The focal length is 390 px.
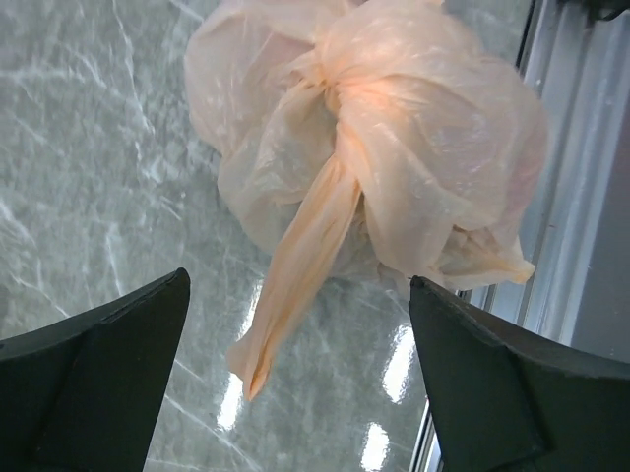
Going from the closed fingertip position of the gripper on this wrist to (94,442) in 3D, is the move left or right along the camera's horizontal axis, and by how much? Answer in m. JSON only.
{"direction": "left", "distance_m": 0.045}

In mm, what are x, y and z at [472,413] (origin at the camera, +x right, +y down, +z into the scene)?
(38, 42, 92)

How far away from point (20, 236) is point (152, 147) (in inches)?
5.81

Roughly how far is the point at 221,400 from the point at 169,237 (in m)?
0.149

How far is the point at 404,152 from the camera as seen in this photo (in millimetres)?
175

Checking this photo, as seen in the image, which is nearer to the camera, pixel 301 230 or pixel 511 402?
pixel 511 402

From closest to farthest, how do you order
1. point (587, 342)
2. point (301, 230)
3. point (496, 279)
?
point (301, 230)
point (496, 279)
point (587, 342)

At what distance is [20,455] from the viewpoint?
7.0 cm

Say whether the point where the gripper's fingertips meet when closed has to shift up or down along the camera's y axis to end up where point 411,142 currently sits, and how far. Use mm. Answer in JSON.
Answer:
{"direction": "up", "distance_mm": 62}

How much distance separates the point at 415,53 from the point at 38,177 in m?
0.358

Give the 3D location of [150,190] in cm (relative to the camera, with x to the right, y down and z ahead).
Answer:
(-14.9, -4.4, 35.1)

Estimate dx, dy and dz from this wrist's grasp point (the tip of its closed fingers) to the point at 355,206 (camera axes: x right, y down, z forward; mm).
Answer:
(26, -33, 32)

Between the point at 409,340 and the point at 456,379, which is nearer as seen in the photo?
the point at 456,379

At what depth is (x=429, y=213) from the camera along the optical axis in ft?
0.621

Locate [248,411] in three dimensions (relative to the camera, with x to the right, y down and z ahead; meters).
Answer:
(-0.055, 0.147, 0.325)

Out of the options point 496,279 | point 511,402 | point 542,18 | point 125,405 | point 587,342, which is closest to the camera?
point 511,402

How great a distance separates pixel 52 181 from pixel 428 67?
1.149ft

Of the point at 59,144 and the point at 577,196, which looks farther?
the point at 59,144

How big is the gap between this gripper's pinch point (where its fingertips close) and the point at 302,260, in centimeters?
2.8

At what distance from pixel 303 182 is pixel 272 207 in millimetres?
30

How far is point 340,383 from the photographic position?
323mm

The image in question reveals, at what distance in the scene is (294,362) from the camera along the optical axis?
0.327 metres

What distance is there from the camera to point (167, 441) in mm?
326

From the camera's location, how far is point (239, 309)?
334 mm

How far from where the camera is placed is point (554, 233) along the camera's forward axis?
32.5cm

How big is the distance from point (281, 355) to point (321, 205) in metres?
0.189

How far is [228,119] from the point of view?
242mm
